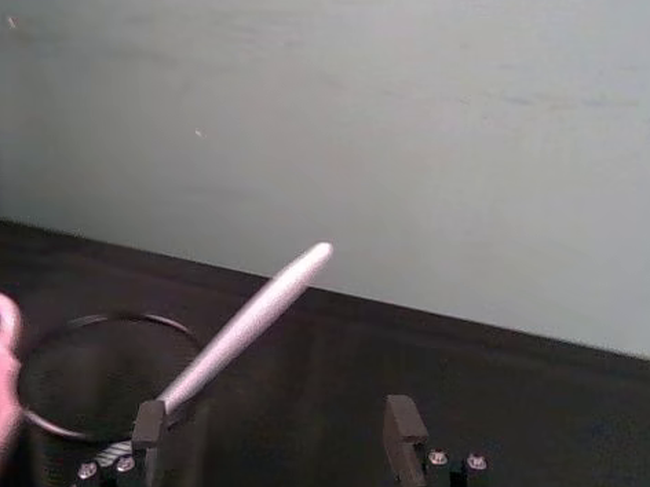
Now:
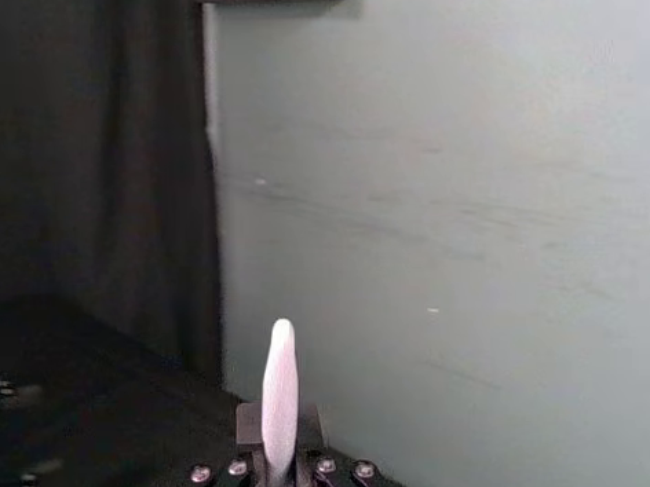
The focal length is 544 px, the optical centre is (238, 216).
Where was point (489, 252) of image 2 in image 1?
[240, 60]
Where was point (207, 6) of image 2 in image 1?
out of view
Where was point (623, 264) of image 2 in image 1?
[348, 52]
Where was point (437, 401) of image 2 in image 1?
[212, 224]
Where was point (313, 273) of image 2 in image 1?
[80, 117]
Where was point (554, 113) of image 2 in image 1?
out of view
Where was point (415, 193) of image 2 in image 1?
[168, 9]
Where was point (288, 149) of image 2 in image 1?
out of view
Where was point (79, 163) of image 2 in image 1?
out of view
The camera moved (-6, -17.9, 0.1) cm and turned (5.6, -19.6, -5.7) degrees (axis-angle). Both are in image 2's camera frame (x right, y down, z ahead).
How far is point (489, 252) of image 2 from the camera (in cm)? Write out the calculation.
In image 1: (240, 60)
Lens distortion: small
Corrected for the turn = (240, 60) rotated by (-5.6, 19.6, 5.7) degrees = (445, 119)
Shift in y = 119 − 252 = -133 px
Pixels from centre = 119 − 216 = -97 px
Depth = (focal length × move down − pixels from centre × move ahead) ÷ shift = (544 × (-17.9) − (-97) × 0.1) ÷ (-133) = (-9737.6 − (-9.7)) ÷ (-133) = -9727.9 ÷ (-133) = 73.1 cm
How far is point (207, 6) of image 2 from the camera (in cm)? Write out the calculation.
In image 1: out of view, so can't triangulate
Depth ≈ 90.4 cm
